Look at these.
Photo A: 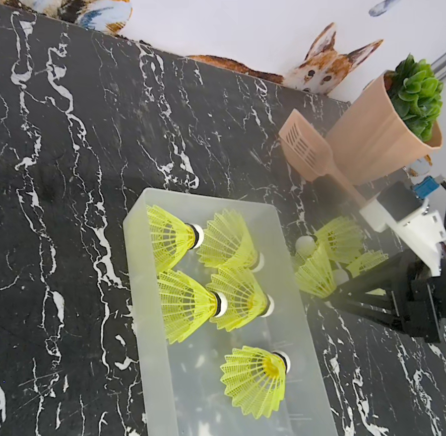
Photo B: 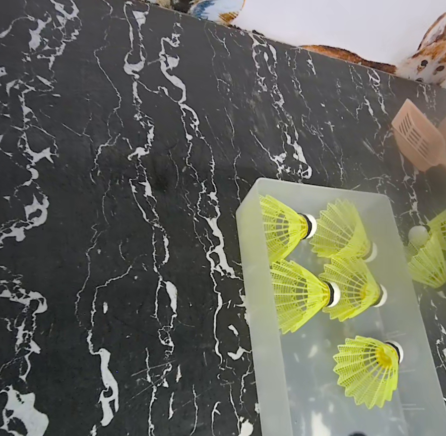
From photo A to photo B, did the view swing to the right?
no
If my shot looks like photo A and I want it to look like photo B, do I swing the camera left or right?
left
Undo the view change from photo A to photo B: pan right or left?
right
